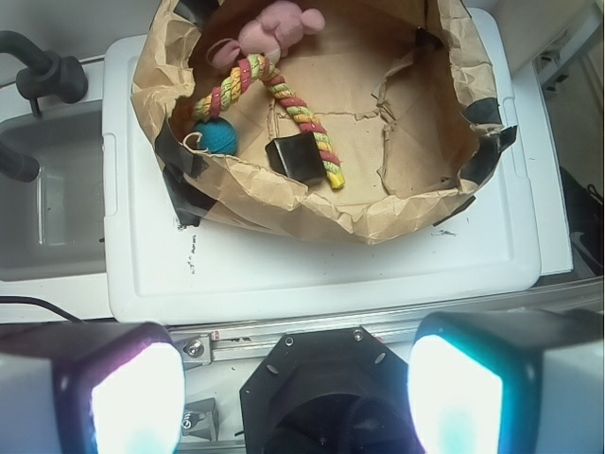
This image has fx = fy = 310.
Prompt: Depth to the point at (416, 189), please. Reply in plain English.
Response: Looks like 28.7 cm.

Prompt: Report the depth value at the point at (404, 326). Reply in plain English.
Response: Depth: 29.3 cm.

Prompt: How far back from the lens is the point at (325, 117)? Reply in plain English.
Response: 29.8 cm from the camera.

